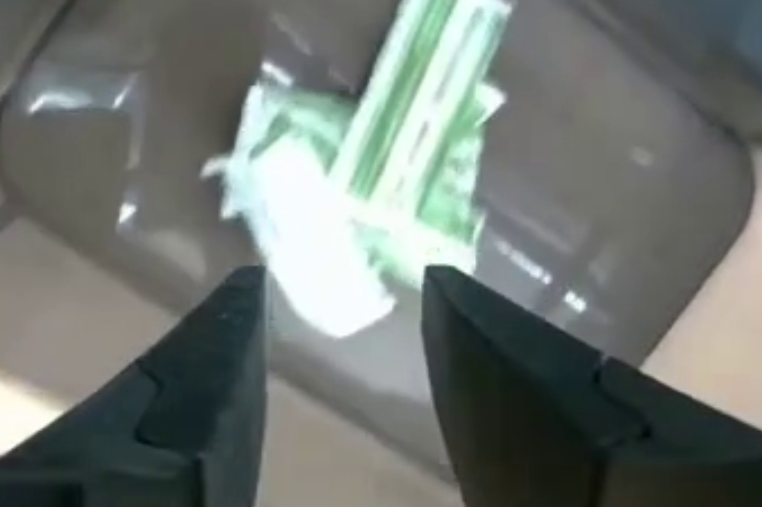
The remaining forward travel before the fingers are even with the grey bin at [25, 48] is 7.2 centimeters.
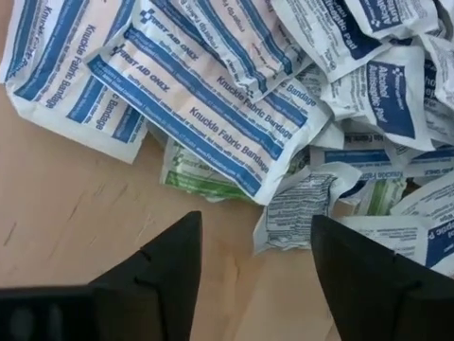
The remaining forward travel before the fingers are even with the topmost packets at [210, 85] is 2.8 centimeters.
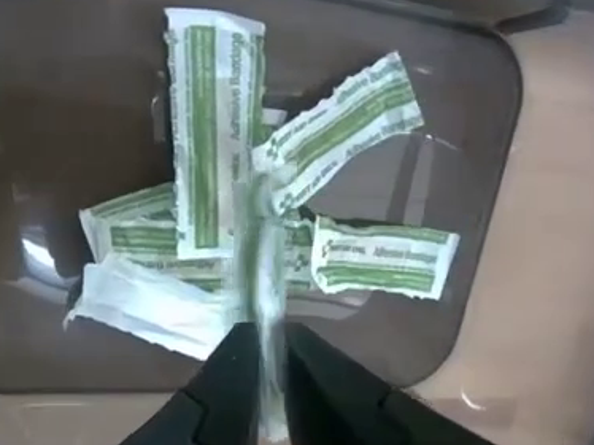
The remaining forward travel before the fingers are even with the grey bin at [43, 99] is 4.0 centimeters.
